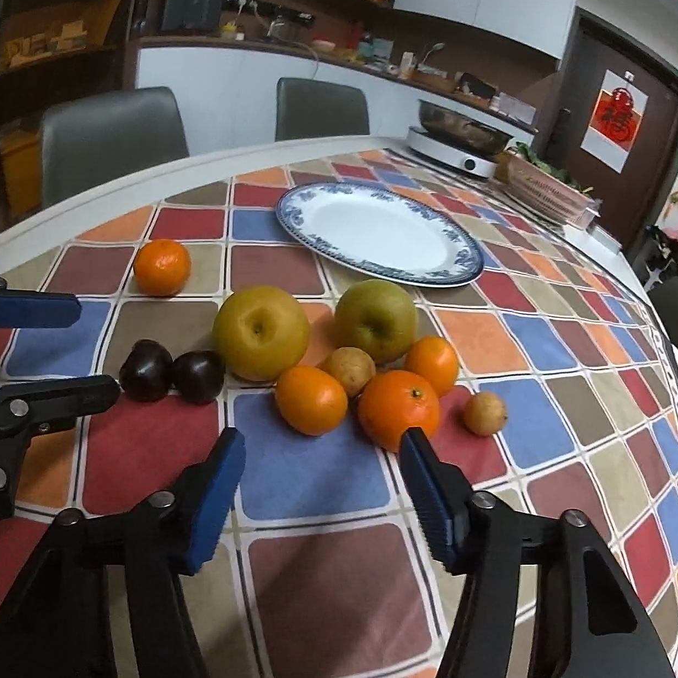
Versus the blue-patterned white plate @ (376, 232), is the yellow-green fruit @ (260, 325) closer or farther in camera depth?
(A) closer
(B) farther
A
in the frame, does the yellow-green fruit @ (260, 325) sit left or right of the small orange @ (397, 400)?
(A) left
(B) right
A
On the screen, to get to the blue-patterned white plate @ (376, 232), which vertical direction does the small orange @ (397, 400) need to take?
(A) up
(B) down
A
In the photo, is the yellow-green fruit @ (260, 325) further right or further left than the blue-patterned white plate @ (376, 232)?
(A) left
(B) right
A
